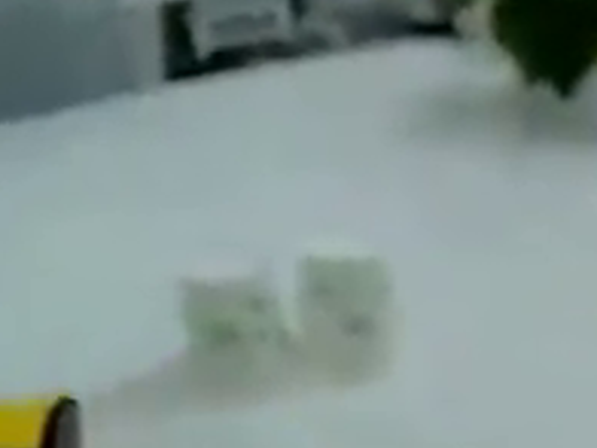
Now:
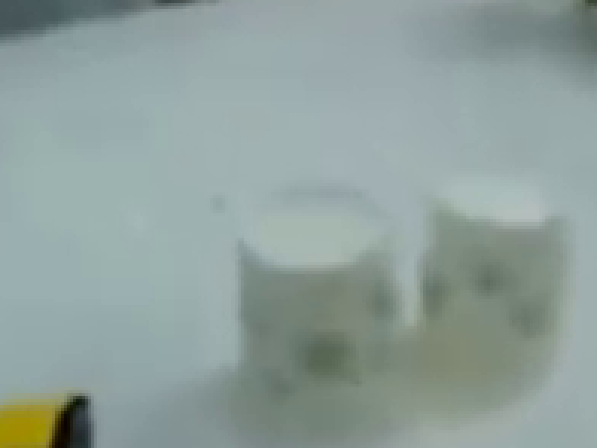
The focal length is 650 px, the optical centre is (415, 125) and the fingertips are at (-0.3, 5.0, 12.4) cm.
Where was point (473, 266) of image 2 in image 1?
[318, 291]
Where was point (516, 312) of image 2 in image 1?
[353, 322]
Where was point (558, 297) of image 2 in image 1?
[387, 313]
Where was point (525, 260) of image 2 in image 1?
[349, 284]
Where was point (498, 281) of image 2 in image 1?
[332, 299]
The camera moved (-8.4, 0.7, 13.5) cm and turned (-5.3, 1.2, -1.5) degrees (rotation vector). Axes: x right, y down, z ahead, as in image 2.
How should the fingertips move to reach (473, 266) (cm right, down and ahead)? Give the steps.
Match in image 1: (318, 291)
Lens distortion: small
Corrected for the turn = (318, 291) rotated by (5.3, -1.2, 1.5) degrees = (303, 226)
Parallax in x = 303 - 473 = -170 px
Pixels from centre = 303 - 415 = -112 px
Depth = (focal length · move right - pixels from centre · move ahead) / parallax = (650 · (-8.4) - (-112) · 13.5) / (-170) = (-5460 - (-1512)) / (-170) = -3948 / (-170) = 23.2 cm
Right of the camera = (x - centre x) · depth / focal length = (473 - 415) · 23.2 / 650 = 2.1 cm
Down from the camera = (y - centre y) · depth / focal length = (266 - 125) · 23.2 / 650 = 5.0 cm
From the fingertips = (right, down, depth) - fingertips = (2.1, 5.0, 23.2) - (-0.3, 5.0, 12.4) = (2.4, 0.0, 10.8) cm
Between the fingers? no
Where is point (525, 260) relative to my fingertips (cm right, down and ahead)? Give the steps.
Match in image 1: (349, 284)
Lens distortion: small
Corrected for the turn = (349, 284) rotated by (5.3, -1.2, 1.5) degrees = (333, 220)
Parallax in x = 333 - 525 = -192 px
Pixels from centre = 333 - 415 = -82 px
Depth = (focal length · move right - pixels from centre · move ahead) / parallax = (650 · (-8.4) - (-82) · 13.5) / (-192) = (-5460 - (-1107)) / (-192) = -4353 / (-192) = 22.7 cm
Right of the camera = (x - centre x) · depth / focal length = (525 - 415) · 22.7 / 650 = 3.8 cm
Down from the camera = (y - centre y) · depth / focal length = (260 - 125) · 22.7 / 650 = 4.7 cm
From the fingertips = (right, down, depth) - fingertips = (3.8, 4.7, 22.7) - (-0.3, 5.0, 12.4) = (4.1, -0.3, 10.3) cm
Between the fingers? no
